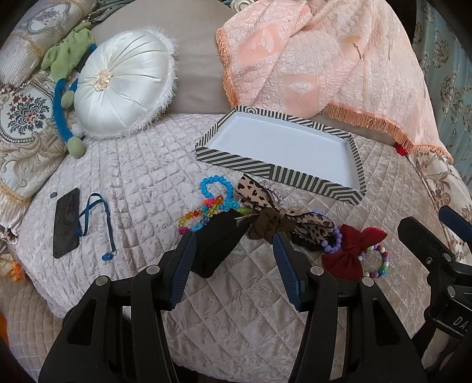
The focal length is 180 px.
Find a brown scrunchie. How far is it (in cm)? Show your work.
Pixel: (269, 222)
Edges: (267, 240), (278, 212)
Size in pixels = √((278 - 267)² + (240 - 212)²) = 30 px
Real size ≈ 3.9 cm
Distance = focal length × real size / size in pixels = 180 × 3.9 / 30 = 23.4 cm
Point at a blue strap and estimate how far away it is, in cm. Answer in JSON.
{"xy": [100, 200], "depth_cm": 26.4}
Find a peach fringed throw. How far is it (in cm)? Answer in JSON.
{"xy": [343, 60], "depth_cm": 33.9}
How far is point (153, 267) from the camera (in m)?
0.077
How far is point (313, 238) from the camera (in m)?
0.227
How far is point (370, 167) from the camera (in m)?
0.363
